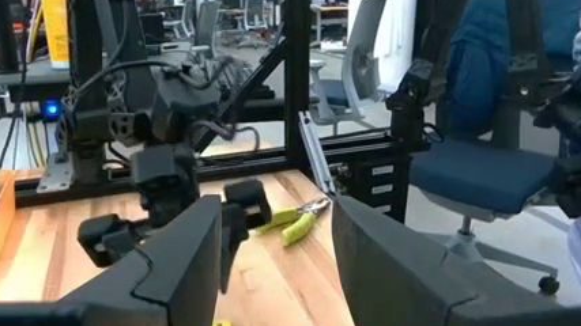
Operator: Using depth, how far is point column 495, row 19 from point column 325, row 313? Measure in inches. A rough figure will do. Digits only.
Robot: 61
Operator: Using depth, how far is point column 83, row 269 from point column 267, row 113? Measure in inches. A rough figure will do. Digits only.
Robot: 22
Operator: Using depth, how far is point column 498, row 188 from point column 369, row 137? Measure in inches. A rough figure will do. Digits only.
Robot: 29
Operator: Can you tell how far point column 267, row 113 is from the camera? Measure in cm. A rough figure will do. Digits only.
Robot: 98
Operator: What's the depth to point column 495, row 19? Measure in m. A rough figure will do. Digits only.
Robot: 1.66
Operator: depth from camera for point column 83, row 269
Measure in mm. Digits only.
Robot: 513
